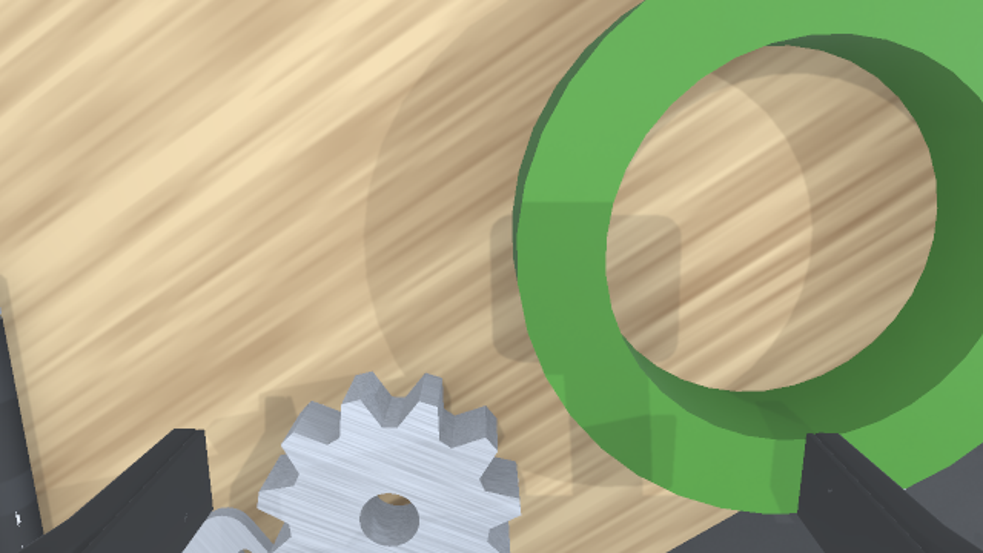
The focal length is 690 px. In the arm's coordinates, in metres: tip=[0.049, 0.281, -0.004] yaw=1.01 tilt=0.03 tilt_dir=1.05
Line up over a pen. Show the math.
Pen: pixel (14, 466)
Where the gripper would land: (498, 381)
Gap right in the picture ≈ -0.108 m
Gap up in the picture ≈ -0.017 m
Picture right, in the arm's axes = (cos(yaw), sin(yaw)) = (cos(1.01), sin(1.01)) = (0.532, 0.847)
Picture up, in the arm's axes = (-sin(yaw), cos(yaw)) = (-0.847, 0.532)
Move = gap right * picture right + gap up * picture up = -0.108 * (0.532, 0.847) + (-0.017) * (-0.847, 0.532) = (-0.043, -0.101) m
New position = tip + move = (0.049, 0.281) + (-0.043, -0.101) = (0.006, 0.180) m
Distance to move = sqrt((-0.043)^2 + (-0.101)^2) = 0.110 m
Lined up already (within 0.02 m)? 0.110 >= 0.02, so no
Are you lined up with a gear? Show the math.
Gear: pixel (397, 463)
Where the gripper would land: (498, 381)
Gap right in the picture ≈ -0.022 m
Gap up in the picture ≈ -0.012 m
Picture right, in the arm's axes = (cos(yaw), sin(yaw)) = (cos(1.01), sin(1.01)) = (0.532, 0.847)
Picture up, in the arm's axes = (-sin(yaw), cos(yaw)) = (-0.847, 0.532)
Move = gap right * picture right + gap up * picture up = -0.022 * (0.532, 0.847) + (-0.012) * (-0.847, 0.532) = (-0.002, -0.025) m
New position = tip + move = (0.049, 0.281) + (-0.002, -0.025) = (0.047, 0.256) m
Distance to move = sqrt((-0.002)^2 + (-0.025)^2) = 0.025 m
Lined up (within 0.02 m)? 0.025 >= 0.02, so no
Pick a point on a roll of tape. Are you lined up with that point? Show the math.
Roll of tape: pixel (865, 397)
Where the gripper would land: (498, 381)
Gap right in the picture ≈ 0.076 m
Gap up in the picture ≈ 0.002 m
Picture right, in the arm's axes = (cos(yaw), sin(yaw)) = (cos(1.01), sin(1.01)) = (0.532, 0.847)
Picture up, in the arm's axes = (-sin(yaw), cos(yaw)) = (-0.847, 0.532)
Move = gap right * picture right + gap up * picture up = 0.076 * (0.532, 0.847) + 0.002 * (-0.847, 0.532) = (0.039, 0.065) m
New position = tip + move = (0.049, 0.281) + (0.039, 0.065) = (0.088, 0.346) m
Distance to move = sqrt(0.039^2 + 0.065^2) = 0.076 m
Lined up (within 0.02 m)? 0.076 >= 0.02, so no
